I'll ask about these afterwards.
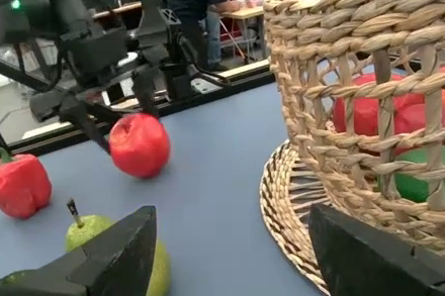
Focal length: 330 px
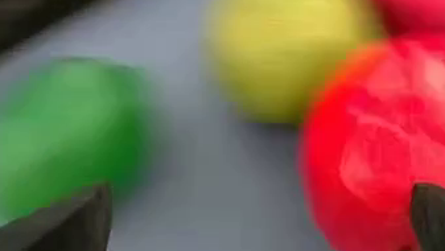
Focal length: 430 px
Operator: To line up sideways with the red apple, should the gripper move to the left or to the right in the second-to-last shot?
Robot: left
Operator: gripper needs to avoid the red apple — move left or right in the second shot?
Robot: left
